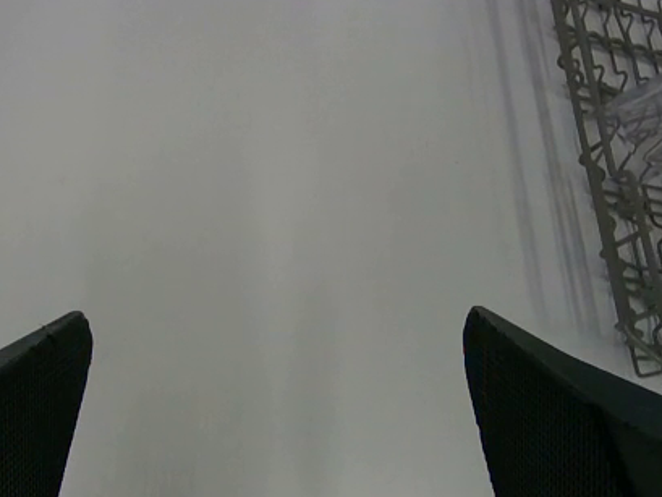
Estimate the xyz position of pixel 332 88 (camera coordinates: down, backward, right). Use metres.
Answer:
(-0.132, -0.523, 0.001)

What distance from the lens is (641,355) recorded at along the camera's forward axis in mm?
533

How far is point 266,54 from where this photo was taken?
1.675ft

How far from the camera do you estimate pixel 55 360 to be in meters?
0.12

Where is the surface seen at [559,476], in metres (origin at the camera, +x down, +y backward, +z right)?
(0.035, -0.100, 0.035)

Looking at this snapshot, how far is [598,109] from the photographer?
545 mm

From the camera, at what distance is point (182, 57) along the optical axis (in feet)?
1.58

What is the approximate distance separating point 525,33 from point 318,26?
0.733ft

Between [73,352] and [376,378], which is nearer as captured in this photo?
[73,352]

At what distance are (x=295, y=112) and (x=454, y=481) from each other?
0.29 metres

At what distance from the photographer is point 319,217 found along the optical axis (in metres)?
0.47

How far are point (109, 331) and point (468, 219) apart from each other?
295mm

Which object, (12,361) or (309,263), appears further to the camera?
(309,263)

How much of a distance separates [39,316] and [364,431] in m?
0.22

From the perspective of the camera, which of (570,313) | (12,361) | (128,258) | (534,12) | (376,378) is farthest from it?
(534,12)

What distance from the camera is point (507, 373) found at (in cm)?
12.2

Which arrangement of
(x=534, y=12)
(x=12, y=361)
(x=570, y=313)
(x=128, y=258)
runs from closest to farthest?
(x=12, y=361)
(x=128, y=258)
(x=570, y=313)
(x=534, y=12)

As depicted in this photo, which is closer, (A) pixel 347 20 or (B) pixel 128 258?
(B) pixel 128 258

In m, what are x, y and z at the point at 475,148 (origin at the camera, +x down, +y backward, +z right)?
(-0.086, -0.556, 0.123)

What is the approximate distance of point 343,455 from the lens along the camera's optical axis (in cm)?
41.5

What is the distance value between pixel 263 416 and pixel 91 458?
10.7 cm

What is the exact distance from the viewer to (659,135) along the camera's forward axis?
1.791 feet

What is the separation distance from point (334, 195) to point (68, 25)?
236mm
